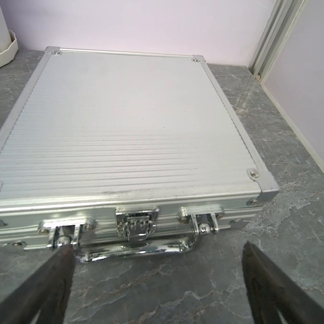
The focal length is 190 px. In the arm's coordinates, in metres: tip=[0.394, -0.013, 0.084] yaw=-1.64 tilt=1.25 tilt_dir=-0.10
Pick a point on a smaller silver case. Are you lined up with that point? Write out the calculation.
Smaller silver case: pixel (118, 134)
Where the gripper would land if lowered vertically: (150, 291)
Gap right in the picture ≈ -0.032 m
Gap up in the picture ≈ 0.090 m
Picture right, in the arm's axes = (cos(yaw), sin(yaw)) = (cos(-1.64), sin(-1.64)) = (-0.069, -0.998)
Picture up, in the arm's axes = (-sin(yaw), cos(yaw)) = (0.998, -0.069)
Move = gap right × picture right + gap up × picture up = -0.032 × (-0.069, -0.998) + 0.090 × (0.998, -0.069) = (0.092, 0.026) m
New position = tip + move = (0.394, -0.013) + (0.092, 0.026) = (0.486, 0.013) m
Distance to move = √(0.092² + 0.026²) = 0.096 m
Lined up (within 0.02 m)? 0.096 ≥ 0.02, so no
